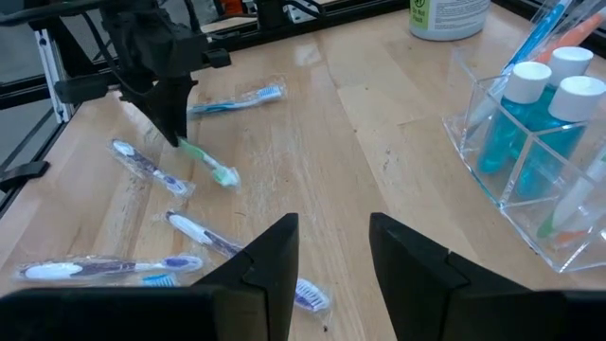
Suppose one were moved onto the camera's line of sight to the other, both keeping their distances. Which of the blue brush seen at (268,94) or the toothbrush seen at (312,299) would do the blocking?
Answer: the toothbrush
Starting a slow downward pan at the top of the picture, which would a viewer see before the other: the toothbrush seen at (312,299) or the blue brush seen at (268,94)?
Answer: the blue brush
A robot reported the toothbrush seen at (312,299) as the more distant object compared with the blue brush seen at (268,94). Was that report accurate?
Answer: no
